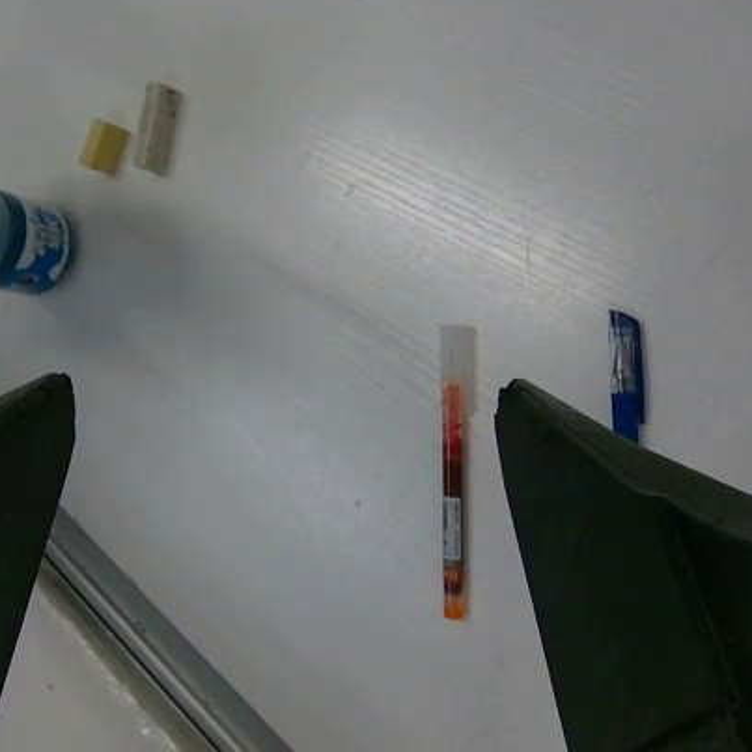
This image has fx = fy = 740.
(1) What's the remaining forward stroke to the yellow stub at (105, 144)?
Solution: 30.4 cm
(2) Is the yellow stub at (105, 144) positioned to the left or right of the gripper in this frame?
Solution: left
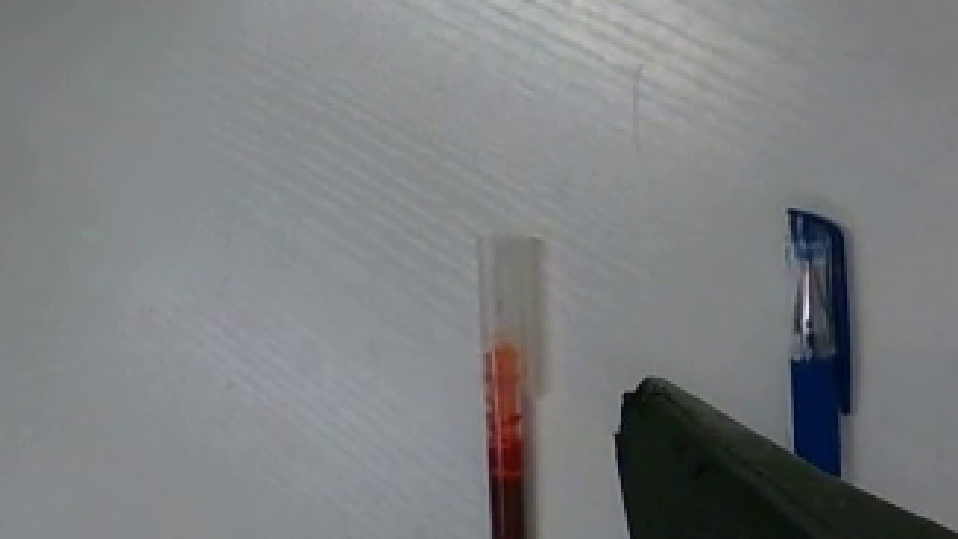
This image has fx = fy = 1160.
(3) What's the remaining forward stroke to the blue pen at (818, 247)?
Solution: 9.7 cm
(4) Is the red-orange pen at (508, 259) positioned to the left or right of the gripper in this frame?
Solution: right
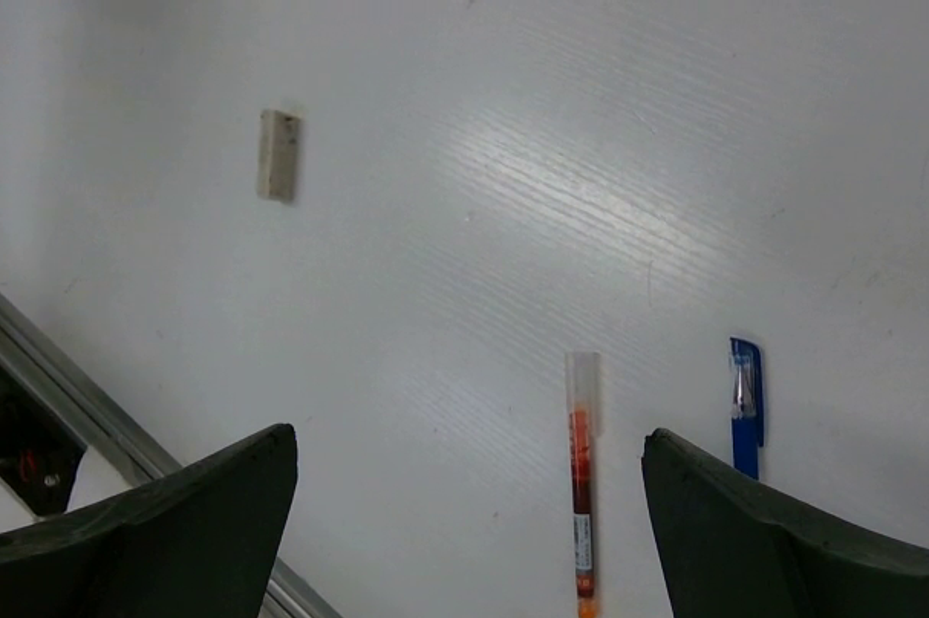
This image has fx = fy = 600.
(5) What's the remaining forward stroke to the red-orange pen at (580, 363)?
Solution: 11.6 cm
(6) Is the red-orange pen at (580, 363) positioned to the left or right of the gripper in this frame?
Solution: right
